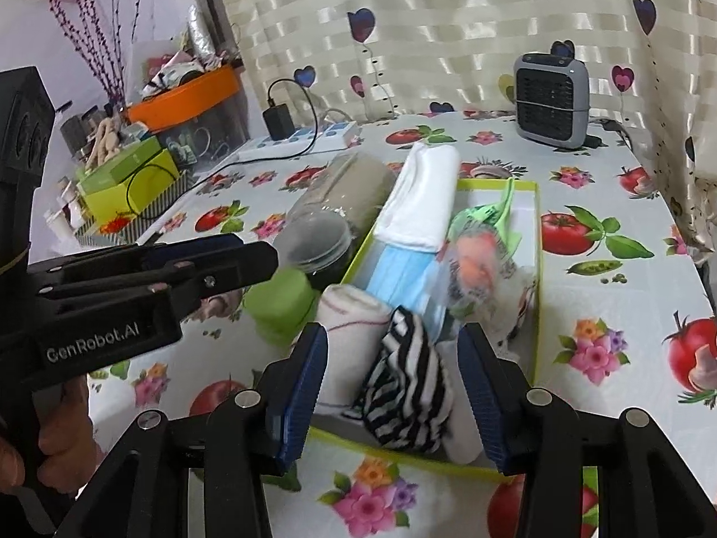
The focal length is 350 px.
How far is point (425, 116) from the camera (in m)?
0.647
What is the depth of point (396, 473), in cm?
18.0
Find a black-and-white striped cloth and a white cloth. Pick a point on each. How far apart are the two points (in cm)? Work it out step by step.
Black-and-white striped cloth: at (408, 398), depth ~ 15.6 cm
White cloth: at (414, 216), depth ~ 24.4 cm
Gap across the image ~ 9.5 cm
Depth gap = 24.4 - 15.6 = 8.8 cm
Straight-line distance = sqrt(gap across the image**2 + depth gap**2) = sqrt(9.5**2 + 8.8**2) = 12.9 cm
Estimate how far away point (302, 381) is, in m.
0.087
